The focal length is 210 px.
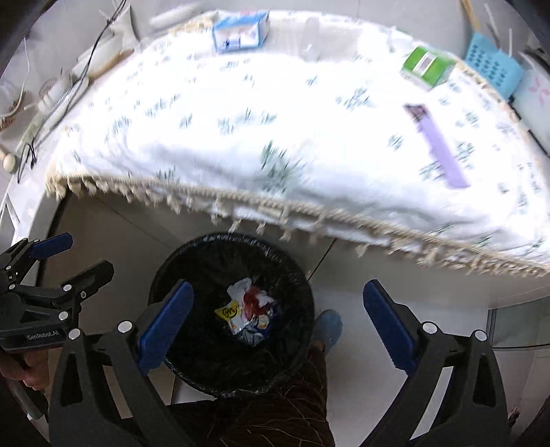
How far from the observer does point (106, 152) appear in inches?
6.59

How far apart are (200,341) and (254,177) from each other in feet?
1.355

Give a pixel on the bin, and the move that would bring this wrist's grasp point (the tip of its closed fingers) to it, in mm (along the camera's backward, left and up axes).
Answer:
[233,309], offset (-397, 124, -191)

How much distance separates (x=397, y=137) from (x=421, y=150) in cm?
2.4

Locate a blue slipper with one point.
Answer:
[328,328]

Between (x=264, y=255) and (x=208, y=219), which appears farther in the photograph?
(x=208, y=219)

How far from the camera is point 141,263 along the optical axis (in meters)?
0.473

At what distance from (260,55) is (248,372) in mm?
516

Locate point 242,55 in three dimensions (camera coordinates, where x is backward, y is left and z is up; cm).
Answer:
(-21.4, 5.1, 22.5)

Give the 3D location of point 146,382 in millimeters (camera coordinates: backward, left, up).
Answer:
(-41, 41, -48)

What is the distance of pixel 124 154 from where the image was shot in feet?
0.539

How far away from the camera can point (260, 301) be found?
529 millimetres

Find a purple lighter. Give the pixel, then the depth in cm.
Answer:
(438, 146), 14.1 cm

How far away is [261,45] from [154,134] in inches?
8.15

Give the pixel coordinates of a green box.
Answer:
[426, 67]

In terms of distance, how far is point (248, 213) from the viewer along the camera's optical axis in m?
0.220

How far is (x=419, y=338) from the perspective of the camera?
5.9 centimetres

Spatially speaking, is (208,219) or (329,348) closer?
(208,219)

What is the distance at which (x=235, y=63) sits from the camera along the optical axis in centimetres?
20.6

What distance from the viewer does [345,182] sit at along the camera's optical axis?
13.2 cm

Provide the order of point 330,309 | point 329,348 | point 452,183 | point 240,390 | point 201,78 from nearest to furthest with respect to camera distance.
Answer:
1. point 452,183
2. point 201,78
3. point 240,390
4. point 329,348
5. point 330,309
